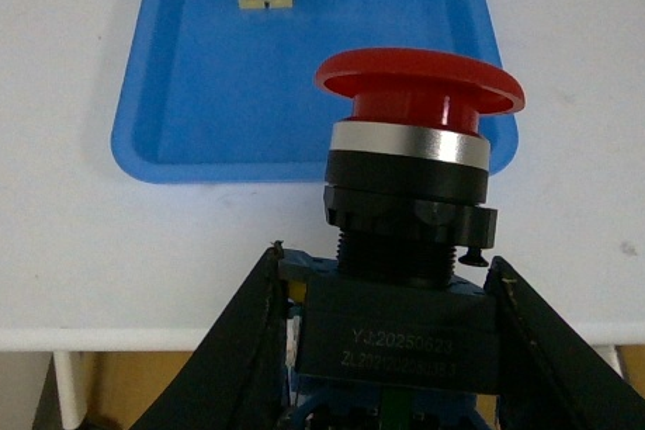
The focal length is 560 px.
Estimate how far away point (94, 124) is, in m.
0.399
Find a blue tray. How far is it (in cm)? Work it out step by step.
Pixel: (194, 90)
Edge pixels: (137, 24), (491, 24)
Apparent span = 491 − 137 = 354 px
Physical span ≈ 26.1 cm
Distance from the camera = focal length × physical span ÷ apparent span = 560 × 26.1 ÷ 354 = 41.3 cm
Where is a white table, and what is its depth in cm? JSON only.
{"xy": [6, 141], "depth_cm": 39.1}
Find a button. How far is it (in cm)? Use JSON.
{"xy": [415, 170], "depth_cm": 8.6}
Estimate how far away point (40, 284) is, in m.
0.335
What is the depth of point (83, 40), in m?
0.443
